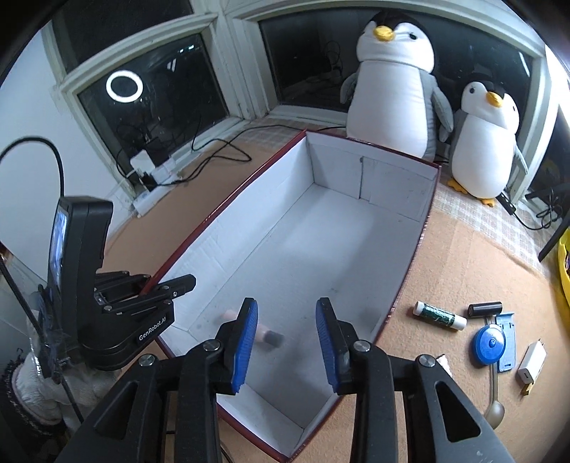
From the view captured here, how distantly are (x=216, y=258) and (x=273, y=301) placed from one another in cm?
8.3

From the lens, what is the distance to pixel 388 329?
0.692 feet

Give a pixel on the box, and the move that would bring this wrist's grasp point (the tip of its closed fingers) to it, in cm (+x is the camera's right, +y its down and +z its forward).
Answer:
(332, 255), offset (5.8, -2.6, 14.5)

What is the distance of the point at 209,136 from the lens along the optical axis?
538mm

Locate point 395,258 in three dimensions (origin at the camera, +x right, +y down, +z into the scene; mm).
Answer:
(139, 13, 254)

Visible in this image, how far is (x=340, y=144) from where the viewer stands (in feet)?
0.851

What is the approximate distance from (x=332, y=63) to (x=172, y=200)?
1.586 feet

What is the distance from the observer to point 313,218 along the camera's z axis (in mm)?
314

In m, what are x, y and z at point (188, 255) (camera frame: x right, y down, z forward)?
(-0.096, 0.008, 0.203)

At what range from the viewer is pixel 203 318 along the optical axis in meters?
0.254

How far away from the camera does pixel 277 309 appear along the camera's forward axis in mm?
248

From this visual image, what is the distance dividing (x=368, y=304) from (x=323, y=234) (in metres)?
0.112

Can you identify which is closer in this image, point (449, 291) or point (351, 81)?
point (449, 291)

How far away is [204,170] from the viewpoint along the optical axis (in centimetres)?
45.8

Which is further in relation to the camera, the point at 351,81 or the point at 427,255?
the point at 351,81

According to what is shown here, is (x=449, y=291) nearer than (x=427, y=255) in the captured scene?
Yes

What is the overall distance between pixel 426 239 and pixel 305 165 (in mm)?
206

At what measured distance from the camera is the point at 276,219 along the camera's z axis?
1.023ft
